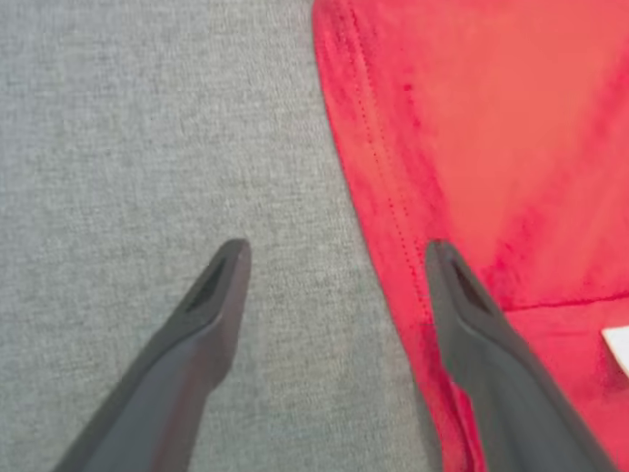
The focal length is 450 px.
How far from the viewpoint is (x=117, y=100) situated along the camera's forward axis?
0.470 feet

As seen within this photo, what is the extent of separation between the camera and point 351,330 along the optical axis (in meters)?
0.15

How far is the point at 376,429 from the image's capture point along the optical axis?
14.7 centimetres

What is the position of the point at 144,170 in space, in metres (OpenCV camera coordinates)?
(-0.053, -0.021, 0.142)

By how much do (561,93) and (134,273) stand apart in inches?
6.46

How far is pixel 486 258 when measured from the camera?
15.4cm

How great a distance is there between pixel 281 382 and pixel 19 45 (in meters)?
0.14

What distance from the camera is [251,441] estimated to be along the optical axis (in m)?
0.14

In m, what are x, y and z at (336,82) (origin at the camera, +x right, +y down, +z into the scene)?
(0.008, -0.052, 0.150)

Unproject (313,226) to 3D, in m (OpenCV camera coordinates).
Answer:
(0.000, -0.003, 0.147)

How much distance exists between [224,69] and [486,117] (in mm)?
94

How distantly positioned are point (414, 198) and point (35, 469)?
0.14 metres

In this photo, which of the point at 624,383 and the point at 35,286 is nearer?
the point at 35,286

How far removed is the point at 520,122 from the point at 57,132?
0.16 meters

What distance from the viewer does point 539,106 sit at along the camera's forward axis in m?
0.16

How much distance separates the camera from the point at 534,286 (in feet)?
0.51

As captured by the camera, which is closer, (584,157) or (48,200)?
(48,200)

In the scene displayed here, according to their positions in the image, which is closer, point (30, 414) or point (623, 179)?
point (30, 414)

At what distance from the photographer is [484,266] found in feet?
0.50

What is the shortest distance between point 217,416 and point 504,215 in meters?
0.12

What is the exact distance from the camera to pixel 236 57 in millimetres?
150
